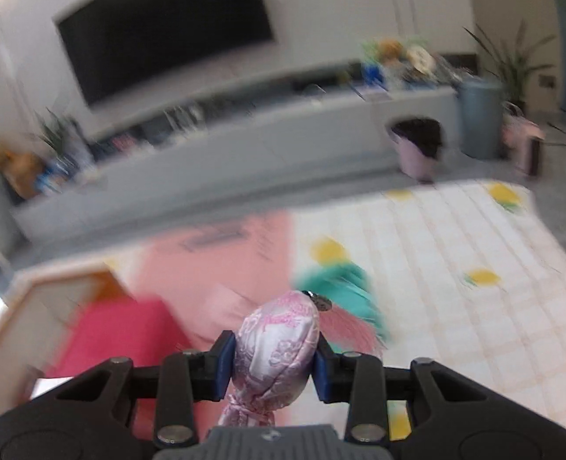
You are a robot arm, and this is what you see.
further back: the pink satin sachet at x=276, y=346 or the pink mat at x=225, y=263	pink mat
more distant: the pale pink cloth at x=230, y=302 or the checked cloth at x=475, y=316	pale pink cloth
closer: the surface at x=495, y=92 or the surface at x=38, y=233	surface at x=495, y=92
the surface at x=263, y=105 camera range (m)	1.83
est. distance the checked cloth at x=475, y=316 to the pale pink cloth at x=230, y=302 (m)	0.31
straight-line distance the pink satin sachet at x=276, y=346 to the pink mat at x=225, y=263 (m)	0.41
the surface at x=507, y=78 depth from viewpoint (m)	1.43
